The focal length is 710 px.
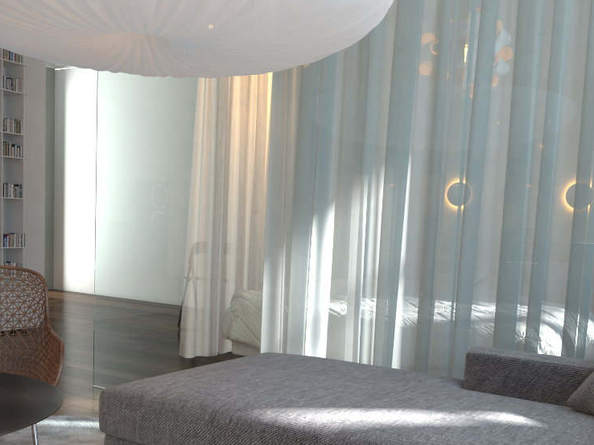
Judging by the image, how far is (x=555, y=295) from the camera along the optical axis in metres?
2.62

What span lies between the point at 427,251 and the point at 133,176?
1.69 meters

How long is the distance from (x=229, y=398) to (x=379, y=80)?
1552 mm

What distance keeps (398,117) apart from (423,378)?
3.61 feet

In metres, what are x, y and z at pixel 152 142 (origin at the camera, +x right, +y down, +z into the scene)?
(-0.74, -0.41, 3.71)

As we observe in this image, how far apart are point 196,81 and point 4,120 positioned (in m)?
2.85

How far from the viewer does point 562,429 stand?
186cm

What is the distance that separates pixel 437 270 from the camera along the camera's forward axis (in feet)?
9.40

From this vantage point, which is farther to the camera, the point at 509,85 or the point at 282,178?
the point at 282,178

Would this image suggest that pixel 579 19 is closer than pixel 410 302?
Yes

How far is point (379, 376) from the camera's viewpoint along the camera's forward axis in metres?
2.47

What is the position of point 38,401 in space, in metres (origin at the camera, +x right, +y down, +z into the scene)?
(-0.67, 0.46, 1.80)

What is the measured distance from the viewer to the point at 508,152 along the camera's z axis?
8.96 ft

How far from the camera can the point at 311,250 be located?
3.18m

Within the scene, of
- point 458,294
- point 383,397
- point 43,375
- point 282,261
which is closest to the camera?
point 383,397

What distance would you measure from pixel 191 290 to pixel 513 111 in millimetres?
1739

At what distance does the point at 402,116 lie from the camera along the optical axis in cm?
297

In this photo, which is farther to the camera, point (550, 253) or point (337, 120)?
point (337, 120)

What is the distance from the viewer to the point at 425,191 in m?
2.90

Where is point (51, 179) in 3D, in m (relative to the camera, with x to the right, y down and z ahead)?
(-3.11, -0.53, 9.07)

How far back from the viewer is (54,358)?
9.59 feet

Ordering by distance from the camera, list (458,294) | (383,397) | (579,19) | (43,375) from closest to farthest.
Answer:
1. (383,397)
2. (579,19)
3. (458,294)
4. (43,375)

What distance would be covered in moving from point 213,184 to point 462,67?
1.30 metres
